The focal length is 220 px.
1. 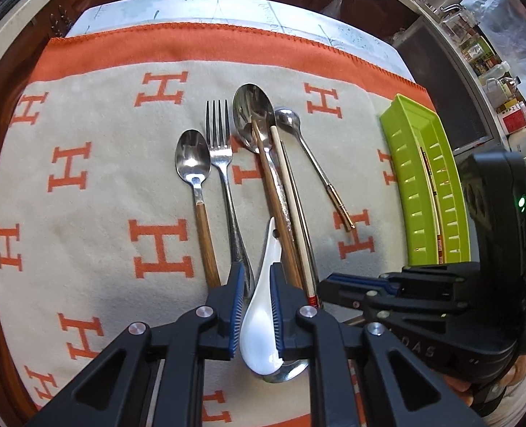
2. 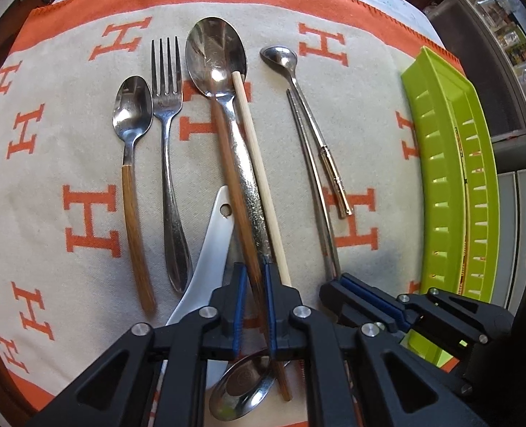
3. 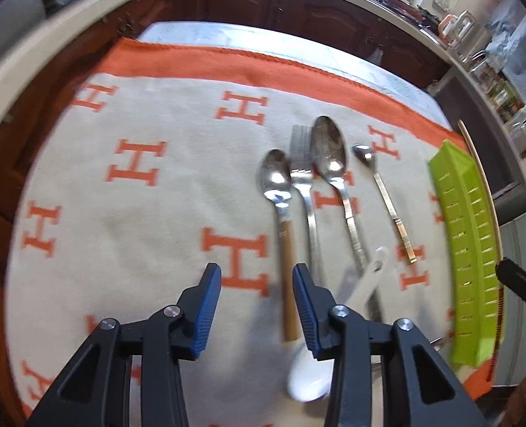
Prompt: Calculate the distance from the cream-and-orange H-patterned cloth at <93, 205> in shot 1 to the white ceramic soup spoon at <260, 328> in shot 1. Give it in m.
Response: around 0.16 m

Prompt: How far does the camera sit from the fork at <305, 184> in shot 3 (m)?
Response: around 0.18 m

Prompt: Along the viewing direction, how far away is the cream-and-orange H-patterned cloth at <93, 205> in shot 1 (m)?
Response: around 0.13 m

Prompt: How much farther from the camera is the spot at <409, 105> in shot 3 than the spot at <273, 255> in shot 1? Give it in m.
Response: 0.14 m

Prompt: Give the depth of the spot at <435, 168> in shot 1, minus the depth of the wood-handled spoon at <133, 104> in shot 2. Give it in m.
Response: 0.15 m

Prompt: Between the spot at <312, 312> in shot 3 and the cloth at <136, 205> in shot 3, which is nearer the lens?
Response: the spot at <312, 312> in shot 3

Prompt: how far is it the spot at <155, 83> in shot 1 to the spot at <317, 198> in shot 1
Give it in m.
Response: around 0.18 m

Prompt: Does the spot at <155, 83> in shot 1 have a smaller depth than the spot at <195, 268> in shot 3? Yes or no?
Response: no

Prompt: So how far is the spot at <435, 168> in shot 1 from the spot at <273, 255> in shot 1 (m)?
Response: around 0.28 m

